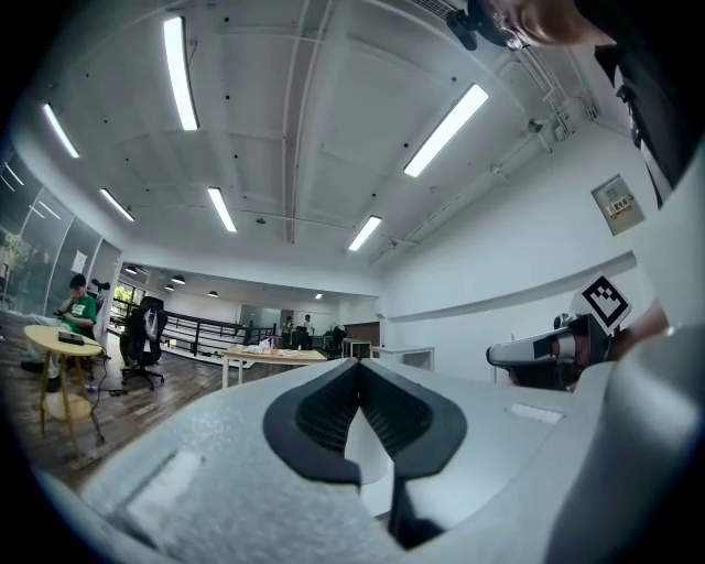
(1) Distance of the surface at (418, 169) from the lens? (Unit: meters) A rough figure will do. Use a full sentence.
Solution: From the viewpoint of this photo, the surface at (418, 169) is 1.6 meters away.
(2) Depth of the surface at (339, 171) from the viewer? (Unit: meters) A rough figure will do. Use a full sentence.
Solution: Looking through the camera, the surface at (339, 171) is about 2.3 meters away.
(3) closest to cam between the surface at (402, 355) and the surface at (399, 177)? Use a full sentence.
Solution: Checking the surface at (402, 355) against the surface at (399, 177), the one with less depth is the surface at (399, 177).
(4) Could you estimate how far the surface at (470, 170) is from the camera? (Unit: meters) A rough figure will do. Use a full sentence.
Solution: Relative to the camera, the surface at (470, 170) sits at a depth of 1.9 meters.
(5) Farther one, the surface at (397, 329) or the surface at (275, 177)? Use a full sentence.
Solution: Between the surface at (397, 329) and the surface at (275, 177), the more distant from the lens is the surface at (397, 329).
(6) How distant is the surface at (339, 171) from the surface at (397, 329)? (Unit: meters) A rough figure will do. Use a full sentence.
Solution: The Euclidean distance from the surface at (397, 329) to the surface at (339, 171) measures 3.7 meters.
(7) How long would a straight line from the surface at (418, 169) to the surface at (399, 177) be? (Unit: meters) A rough figure will do. Use a full sentence.
Solution: The 3D distance between the surface at (418, 169) and the surface at (399, 177) comes to 0.7 meters.
